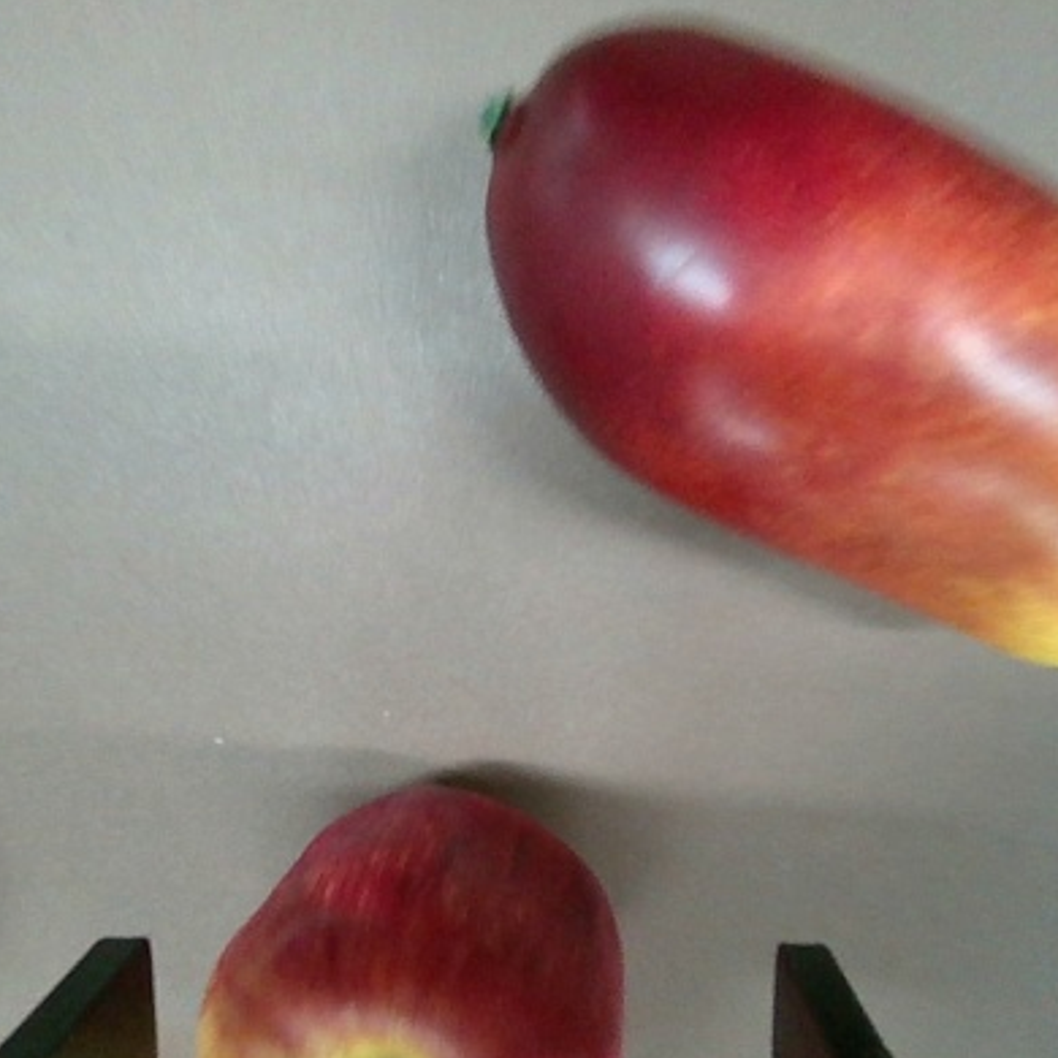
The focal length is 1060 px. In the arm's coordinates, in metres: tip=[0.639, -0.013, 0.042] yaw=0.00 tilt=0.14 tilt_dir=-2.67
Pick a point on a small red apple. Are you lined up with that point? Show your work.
Small red apple: pixel (413, 1010)
Spot straight below the gripper: (463, 1000)
Offset right in the picture: about -0.004 m
Offset up in the picture: about 0.008 m
Picture right, in the arm's axes = (cos(yaw), sin(yaw)) = (cos(0.00), sin(0.00)) = (1.000, 0.000)
Picture up, in the arm's axes = (-sin(yaw), cos(yaw)) = (0.000, 1.000)
Move = offset right * picture right + offset up * picture up = -0.004 * (1.000, 0.000) + 0.008 * (0.000, 1.000) = (-0.004, 0.008) m
Goal = tip + move = (0.639, -0.013) + (-0.004, 0.008) = (0.635, -0.005) m
Distance to move = sqrt((-0.004)^2 + 0.008^2) = 0.009 m
Lined up (within 0.02 m)? 0.009 < 0.02, so yes
